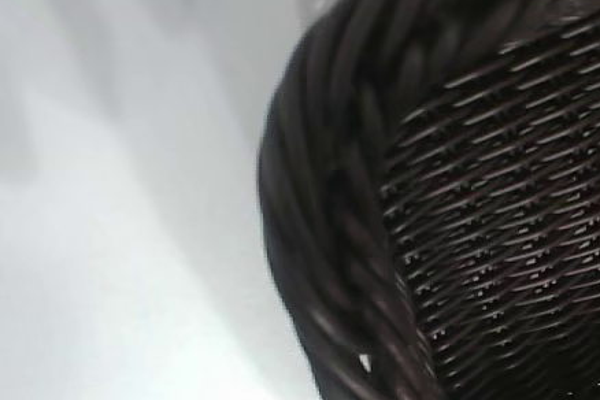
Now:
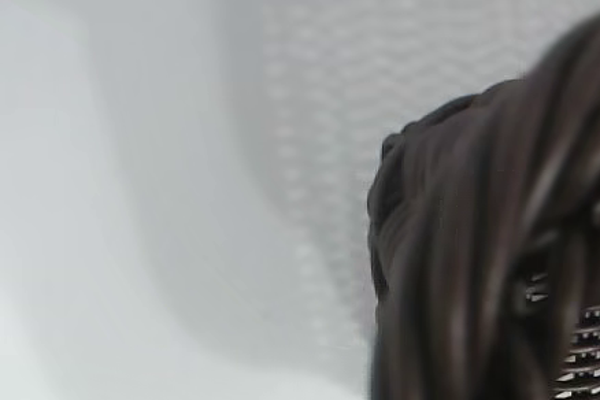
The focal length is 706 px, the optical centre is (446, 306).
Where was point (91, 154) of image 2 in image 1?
out of view
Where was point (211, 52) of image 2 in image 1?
out of view
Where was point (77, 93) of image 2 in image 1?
out of view
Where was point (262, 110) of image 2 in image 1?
out of view
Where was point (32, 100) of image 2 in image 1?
out of view
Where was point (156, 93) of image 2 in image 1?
out of view
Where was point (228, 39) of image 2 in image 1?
out of view
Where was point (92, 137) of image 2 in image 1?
out of view
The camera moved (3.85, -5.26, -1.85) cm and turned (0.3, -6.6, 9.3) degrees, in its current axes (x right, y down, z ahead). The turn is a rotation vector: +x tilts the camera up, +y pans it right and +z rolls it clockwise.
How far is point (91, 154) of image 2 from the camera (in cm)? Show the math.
Match in image 1: out of view, so can't triangulate
Depth by eye ≈ 20.1 cm
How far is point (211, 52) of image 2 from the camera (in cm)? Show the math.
Match in image 1: out of view, so can't triangulate
Depth by eye ≈ 20.5 cm
